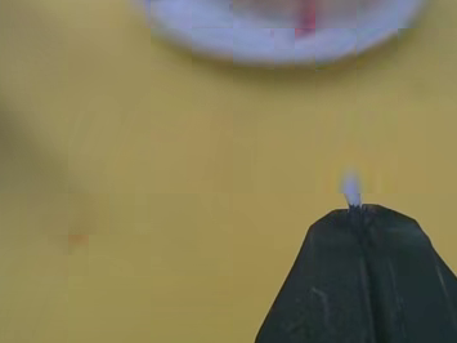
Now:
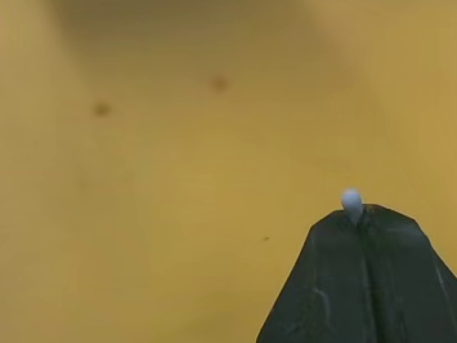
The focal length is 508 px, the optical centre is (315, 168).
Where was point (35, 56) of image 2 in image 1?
out of view
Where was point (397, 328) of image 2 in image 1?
on the gripper
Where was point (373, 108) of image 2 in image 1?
[246, 228]
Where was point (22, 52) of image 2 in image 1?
out of view
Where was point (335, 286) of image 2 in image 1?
on the gripper
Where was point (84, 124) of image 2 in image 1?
out of view
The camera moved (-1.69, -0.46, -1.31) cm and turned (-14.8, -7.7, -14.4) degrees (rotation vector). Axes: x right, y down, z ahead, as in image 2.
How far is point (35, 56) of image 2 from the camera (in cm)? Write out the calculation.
Same point in image 1: out of view, so can't triangulate
Depth ~ 15.5 cm
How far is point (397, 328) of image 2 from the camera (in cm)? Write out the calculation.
Same point in image 1: it moves with the camera, so can't triangulate
Depth ~ 6.4 cm
